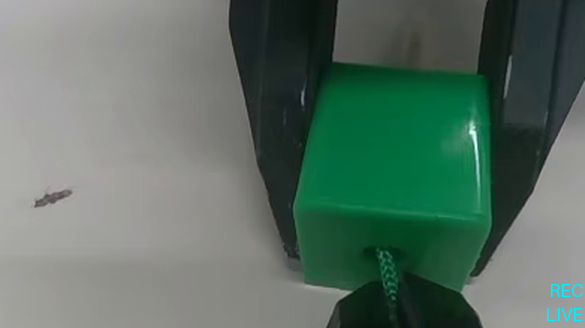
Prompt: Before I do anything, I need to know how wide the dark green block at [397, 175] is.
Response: 0.029 meters

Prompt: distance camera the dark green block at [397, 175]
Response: 0.089 meters

